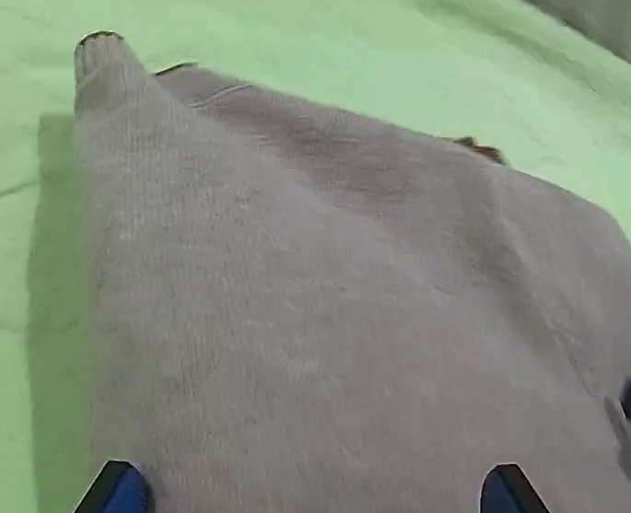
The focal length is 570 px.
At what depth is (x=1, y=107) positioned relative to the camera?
21.3 cm

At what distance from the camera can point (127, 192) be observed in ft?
0.519

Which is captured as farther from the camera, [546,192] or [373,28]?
[373,28]

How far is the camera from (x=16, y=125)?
0.212 meters

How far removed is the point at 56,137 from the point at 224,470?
16.1 cm

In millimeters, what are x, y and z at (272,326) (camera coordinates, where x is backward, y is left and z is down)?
(-147, 11, 18)

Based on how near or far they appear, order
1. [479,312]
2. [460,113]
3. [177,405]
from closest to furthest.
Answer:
[177,405], [479,312], [460,113]

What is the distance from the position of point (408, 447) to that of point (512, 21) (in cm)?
35.1

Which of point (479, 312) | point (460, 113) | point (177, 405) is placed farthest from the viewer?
point (460, 113)

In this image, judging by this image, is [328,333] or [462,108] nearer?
[328,333]

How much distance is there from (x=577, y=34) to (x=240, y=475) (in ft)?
1.442

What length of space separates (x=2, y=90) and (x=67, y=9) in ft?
0.205

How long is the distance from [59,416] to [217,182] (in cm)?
9.0

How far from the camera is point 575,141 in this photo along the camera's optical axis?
361 mm

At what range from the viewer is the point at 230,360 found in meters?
0.138

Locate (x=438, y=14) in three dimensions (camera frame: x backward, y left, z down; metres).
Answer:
(-0.360, -0.083, -0.167)

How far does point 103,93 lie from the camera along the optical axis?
0.622ft

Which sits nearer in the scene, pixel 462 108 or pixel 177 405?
pixel 177 405

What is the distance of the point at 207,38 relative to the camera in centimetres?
27.3

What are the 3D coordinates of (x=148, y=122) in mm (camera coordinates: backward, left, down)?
(-181, 55, -45)

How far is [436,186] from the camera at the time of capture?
0.215 meters

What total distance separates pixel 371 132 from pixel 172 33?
0.406 ft

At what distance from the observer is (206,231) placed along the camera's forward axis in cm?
15.7
